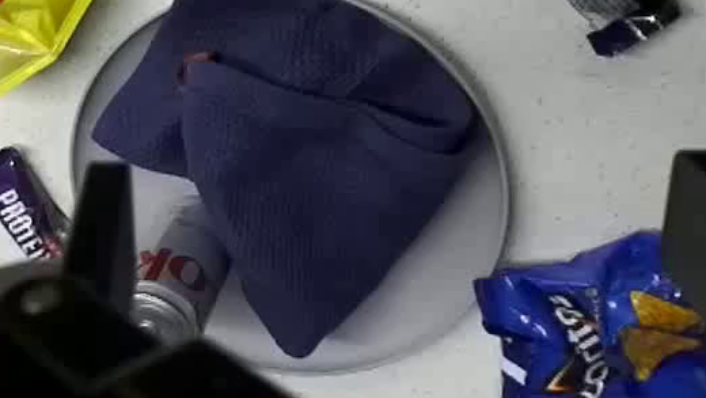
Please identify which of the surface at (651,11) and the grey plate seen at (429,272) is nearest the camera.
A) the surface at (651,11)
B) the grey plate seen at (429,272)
A
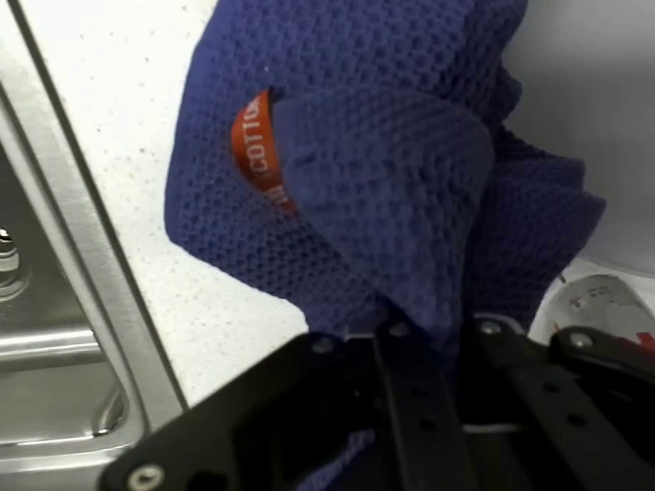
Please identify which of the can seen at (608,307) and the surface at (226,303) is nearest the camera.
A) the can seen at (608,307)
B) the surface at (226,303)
A
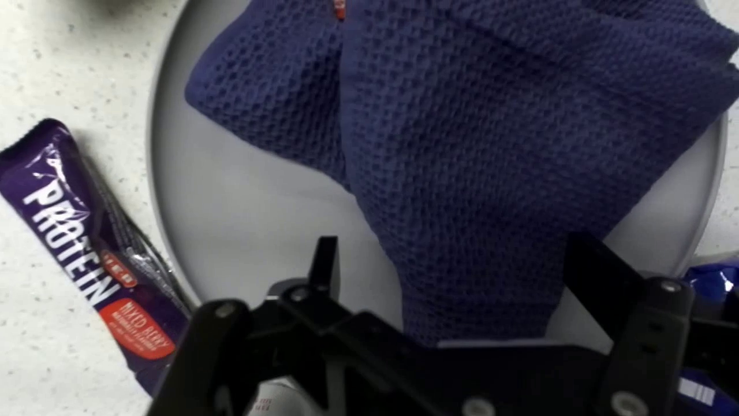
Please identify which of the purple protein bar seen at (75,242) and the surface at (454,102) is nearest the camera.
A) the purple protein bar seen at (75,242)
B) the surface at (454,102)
B
